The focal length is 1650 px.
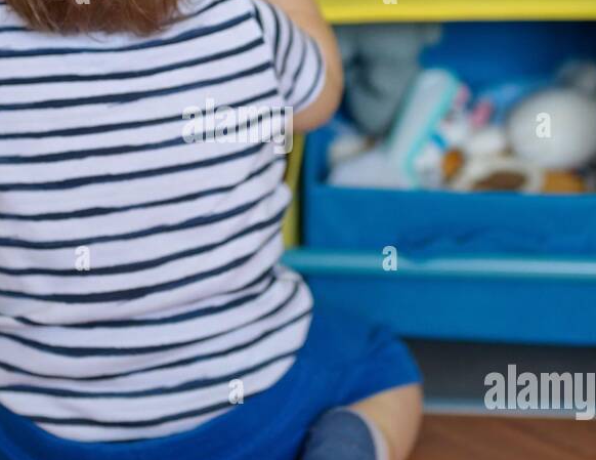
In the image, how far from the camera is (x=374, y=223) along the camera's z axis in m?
1.60

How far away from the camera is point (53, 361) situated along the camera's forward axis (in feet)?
4.38

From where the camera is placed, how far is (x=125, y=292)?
4.29 ft

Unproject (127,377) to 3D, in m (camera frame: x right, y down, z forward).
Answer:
(-0.14, 0.12, 1.34)

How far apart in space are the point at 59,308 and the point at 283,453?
0.23 meters

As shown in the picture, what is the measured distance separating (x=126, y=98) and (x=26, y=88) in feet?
0.26

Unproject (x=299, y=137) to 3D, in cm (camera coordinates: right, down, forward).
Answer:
(0, -9, 161)

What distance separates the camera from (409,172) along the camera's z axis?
5.60 feet

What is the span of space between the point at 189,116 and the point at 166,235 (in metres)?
0.10

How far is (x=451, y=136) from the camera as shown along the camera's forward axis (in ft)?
5.77

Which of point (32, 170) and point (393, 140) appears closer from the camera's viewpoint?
point (32, 170)

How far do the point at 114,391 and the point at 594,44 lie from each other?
77 centimetres

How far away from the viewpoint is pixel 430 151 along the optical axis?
5.67 ft

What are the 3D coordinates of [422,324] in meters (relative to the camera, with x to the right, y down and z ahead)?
(0.12, 0.09, 1.64)

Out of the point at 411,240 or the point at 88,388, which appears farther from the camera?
the point at 411,240

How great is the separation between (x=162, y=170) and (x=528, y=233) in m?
0.45

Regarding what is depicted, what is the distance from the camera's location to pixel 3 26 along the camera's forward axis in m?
1.30

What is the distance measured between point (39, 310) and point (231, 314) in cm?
16

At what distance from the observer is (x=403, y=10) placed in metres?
1.57

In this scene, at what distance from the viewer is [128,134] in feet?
4.23
